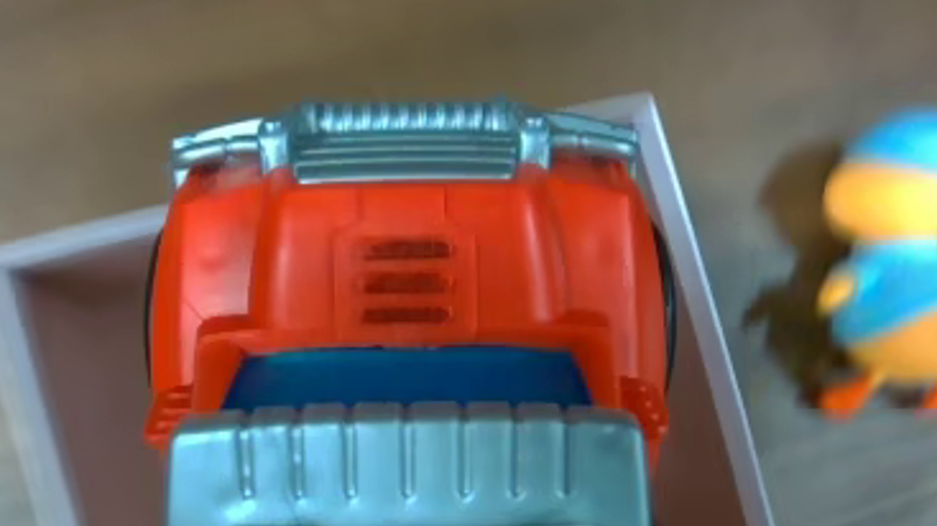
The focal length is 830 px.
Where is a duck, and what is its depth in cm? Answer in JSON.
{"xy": [910, 300], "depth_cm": 30.4}
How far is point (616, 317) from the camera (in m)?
0.085
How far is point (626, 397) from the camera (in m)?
0.084
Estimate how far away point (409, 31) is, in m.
0.327
